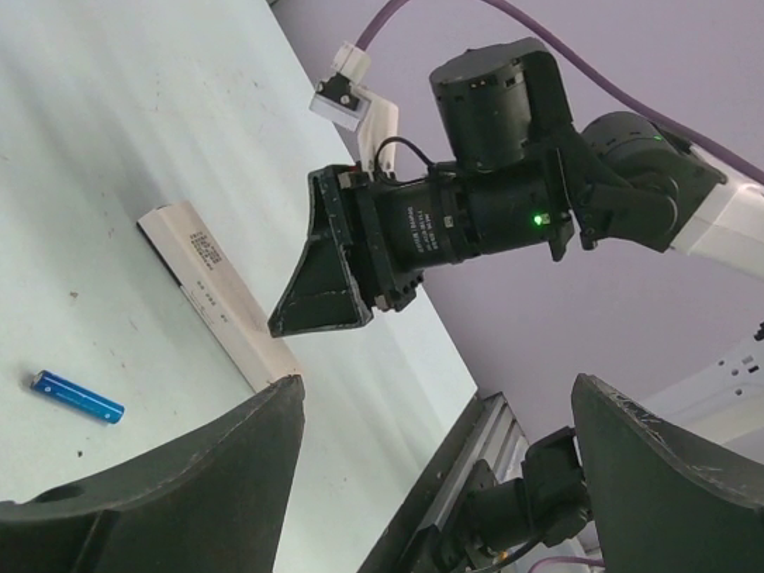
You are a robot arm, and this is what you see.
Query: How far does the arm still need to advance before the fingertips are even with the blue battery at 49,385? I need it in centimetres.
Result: roughly 5.9 cm
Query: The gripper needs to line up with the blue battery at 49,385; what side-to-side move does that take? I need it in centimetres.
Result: 19.0 cm to the left
